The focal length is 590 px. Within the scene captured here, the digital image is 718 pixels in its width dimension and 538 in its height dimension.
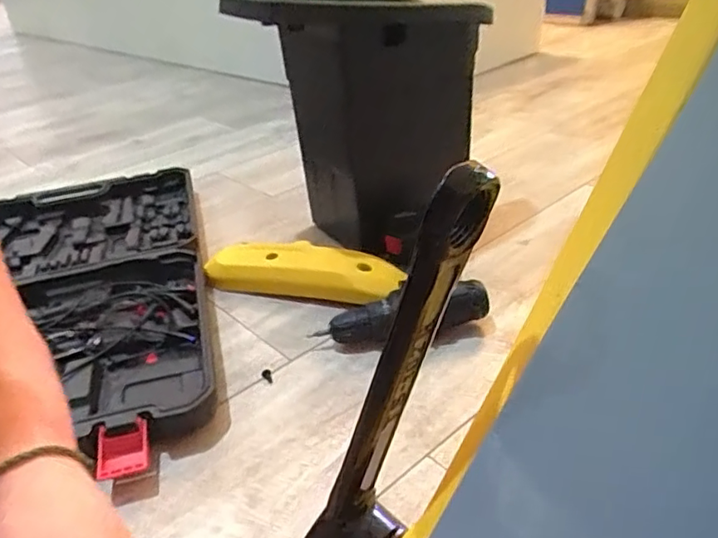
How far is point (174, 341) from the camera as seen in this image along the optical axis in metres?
0.689

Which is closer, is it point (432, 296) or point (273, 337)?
point (432, 296)

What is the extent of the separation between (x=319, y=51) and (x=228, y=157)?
1.982ft

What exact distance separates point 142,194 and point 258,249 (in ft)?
1.138

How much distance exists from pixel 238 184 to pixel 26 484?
1005 mm

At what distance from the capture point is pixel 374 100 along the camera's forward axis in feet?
2.556

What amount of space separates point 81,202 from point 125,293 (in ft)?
1.136

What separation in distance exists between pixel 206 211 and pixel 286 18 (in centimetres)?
45.3

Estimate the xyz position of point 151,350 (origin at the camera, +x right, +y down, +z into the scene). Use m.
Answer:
(-0.244, 0.096, 0.689)

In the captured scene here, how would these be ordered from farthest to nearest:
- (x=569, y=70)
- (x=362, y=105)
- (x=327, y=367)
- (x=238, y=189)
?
(x=569, y=70)
(x=238, y=189)
(x=362, y=105)
(x=327, y=367)

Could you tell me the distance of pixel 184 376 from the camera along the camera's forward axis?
0.648 m

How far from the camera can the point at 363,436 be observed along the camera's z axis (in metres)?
0.148

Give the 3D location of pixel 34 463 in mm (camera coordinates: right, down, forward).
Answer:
(-94, 56, 170)

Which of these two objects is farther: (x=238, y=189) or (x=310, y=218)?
(x=238, y=189)

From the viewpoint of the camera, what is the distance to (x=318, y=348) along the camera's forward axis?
67.9 cm

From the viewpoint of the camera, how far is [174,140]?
145.3cm

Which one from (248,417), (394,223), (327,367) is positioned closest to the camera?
(248,417)

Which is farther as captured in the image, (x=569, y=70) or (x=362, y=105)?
(x=569, y=70)

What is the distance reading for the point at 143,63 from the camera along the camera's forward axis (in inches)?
99.86

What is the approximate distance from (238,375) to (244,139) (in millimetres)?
849

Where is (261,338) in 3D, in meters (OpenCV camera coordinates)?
(-0.119, 0.085, 0.715)

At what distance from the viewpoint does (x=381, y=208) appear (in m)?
0.974

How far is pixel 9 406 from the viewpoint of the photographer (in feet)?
0.596
